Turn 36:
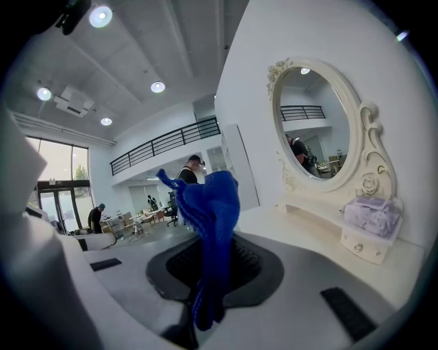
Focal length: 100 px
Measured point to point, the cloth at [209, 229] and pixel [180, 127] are four hundred sixty-five centimetres apart.
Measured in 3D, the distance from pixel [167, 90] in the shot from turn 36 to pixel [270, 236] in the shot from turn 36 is five hundred thirty-one centimetres.
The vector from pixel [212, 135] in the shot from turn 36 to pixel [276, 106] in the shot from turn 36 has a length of three hundred thirty-nine centimetres.
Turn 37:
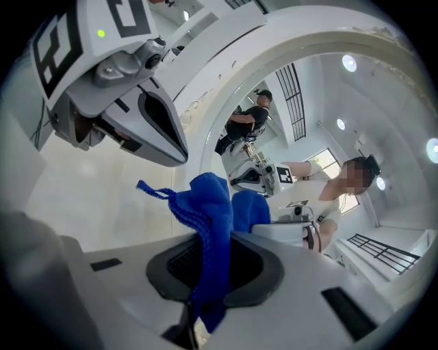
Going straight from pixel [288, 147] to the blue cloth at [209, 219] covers six hundred eighty-six centimetres.
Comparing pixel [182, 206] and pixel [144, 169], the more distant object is pixel [144, 169].
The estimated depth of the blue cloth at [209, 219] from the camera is nine centimetres.
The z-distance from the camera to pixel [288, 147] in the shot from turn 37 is five hundred twenty-eight centimetres.
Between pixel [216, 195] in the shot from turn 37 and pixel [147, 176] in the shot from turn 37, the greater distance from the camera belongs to pixel [147, 176] in the shot from turn 37.
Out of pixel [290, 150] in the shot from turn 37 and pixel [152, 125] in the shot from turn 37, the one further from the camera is pixel [290, 150] in the shot from turn 37.
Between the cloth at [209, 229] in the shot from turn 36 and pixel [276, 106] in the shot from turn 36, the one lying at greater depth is pixel [276, 106] in the shot from turn 36.
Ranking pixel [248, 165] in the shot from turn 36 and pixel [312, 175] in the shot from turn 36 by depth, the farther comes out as pixel [248, 165] in the shot from turn 36.
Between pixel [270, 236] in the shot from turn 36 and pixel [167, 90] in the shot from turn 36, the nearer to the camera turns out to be pixel [270, 236] in the shot from turn 36.
